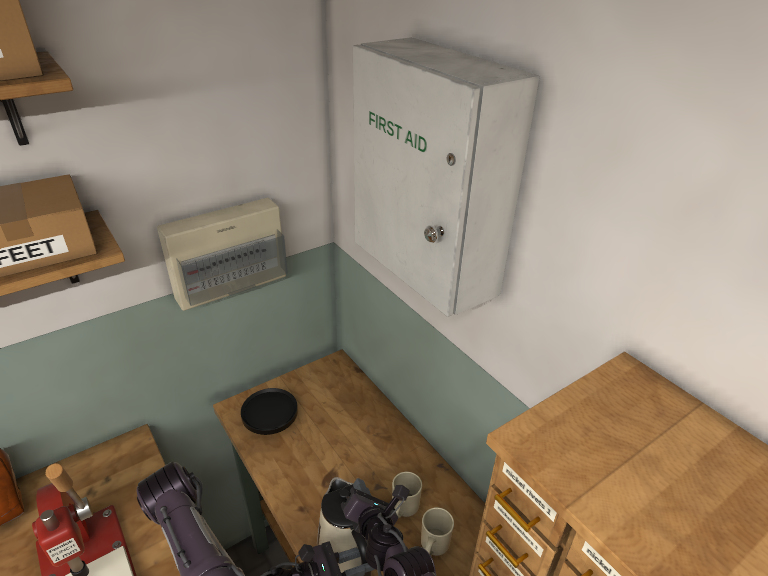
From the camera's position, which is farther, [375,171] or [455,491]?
[455,491]

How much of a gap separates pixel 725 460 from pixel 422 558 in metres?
0.53

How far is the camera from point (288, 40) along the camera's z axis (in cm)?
138.3

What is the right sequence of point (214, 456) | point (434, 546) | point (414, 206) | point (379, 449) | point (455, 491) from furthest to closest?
point (214, 456) > point (379, 449) > point (455, 491) > point (434, 546) > point (414, 206)

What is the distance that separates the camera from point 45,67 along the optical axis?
100.4 centimetres

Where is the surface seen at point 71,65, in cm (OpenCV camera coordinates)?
(-65.9, -46.9, 114.4)

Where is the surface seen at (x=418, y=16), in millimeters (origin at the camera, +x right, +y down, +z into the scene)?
(71, -559, 1118)

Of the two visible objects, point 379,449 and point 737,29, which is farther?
point 379,449

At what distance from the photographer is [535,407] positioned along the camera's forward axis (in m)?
0.84

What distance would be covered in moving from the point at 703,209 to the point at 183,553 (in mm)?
971

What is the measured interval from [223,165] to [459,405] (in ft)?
2.96

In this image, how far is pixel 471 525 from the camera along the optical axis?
1.46m

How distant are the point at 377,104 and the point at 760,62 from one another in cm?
63.7

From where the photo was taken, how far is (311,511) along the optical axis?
1485 millimetres

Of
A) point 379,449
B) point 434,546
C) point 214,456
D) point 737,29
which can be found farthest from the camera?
point 214,456

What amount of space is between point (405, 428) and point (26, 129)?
4.188 ft

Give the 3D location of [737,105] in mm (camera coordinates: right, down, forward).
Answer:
(447, -231, 686)

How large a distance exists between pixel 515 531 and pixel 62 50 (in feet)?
4.13

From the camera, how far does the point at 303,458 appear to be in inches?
64.00

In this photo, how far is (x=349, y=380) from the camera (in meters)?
1.89

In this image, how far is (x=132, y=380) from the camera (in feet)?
5.29

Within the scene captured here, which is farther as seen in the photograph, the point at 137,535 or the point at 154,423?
the point at 154,423

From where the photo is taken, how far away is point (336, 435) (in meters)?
1.70
